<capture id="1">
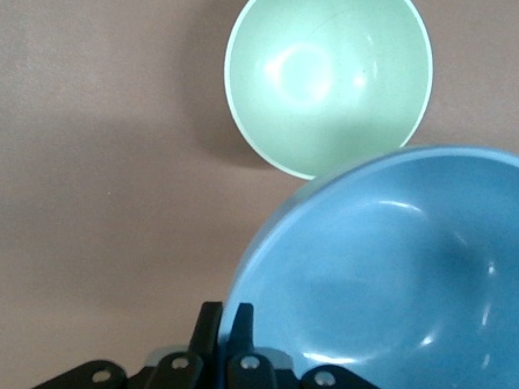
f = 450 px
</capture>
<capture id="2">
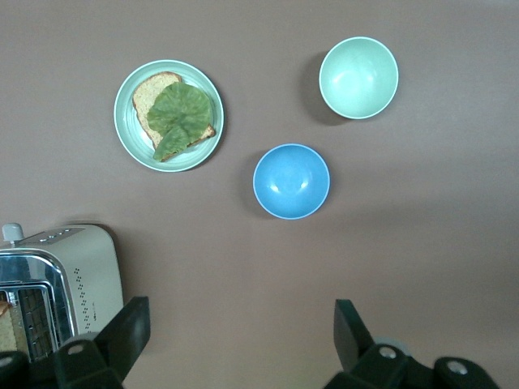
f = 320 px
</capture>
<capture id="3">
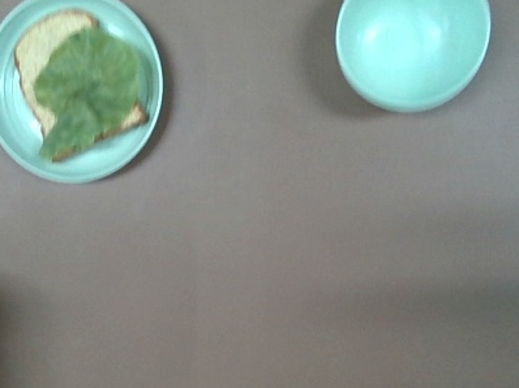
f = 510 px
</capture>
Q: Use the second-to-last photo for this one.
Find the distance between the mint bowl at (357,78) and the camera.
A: 57.5 cm
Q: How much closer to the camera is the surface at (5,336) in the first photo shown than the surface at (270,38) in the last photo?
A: 21.3 cm
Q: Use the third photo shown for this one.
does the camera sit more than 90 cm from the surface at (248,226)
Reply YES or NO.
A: NO
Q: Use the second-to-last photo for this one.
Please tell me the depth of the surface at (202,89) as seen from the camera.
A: 57.9 cm
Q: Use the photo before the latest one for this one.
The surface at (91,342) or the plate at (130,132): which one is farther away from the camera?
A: the plate at (130,132)
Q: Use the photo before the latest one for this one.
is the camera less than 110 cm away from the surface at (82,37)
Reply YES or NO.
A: YES
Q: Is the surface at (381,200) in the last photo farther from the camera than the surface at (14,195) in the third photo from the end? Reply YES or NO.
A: YES
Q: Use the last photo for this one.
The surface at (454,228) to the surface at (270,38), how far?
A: 27.6 cm
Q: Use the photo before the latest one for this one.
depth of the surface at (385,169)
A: 60.7 cm
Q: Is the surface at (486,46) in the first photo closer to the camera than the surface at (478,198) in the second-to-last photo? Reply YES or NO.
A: YES
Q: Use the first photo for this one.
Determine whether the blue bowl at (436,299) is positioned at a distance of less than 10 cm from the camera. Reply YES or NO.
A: NO
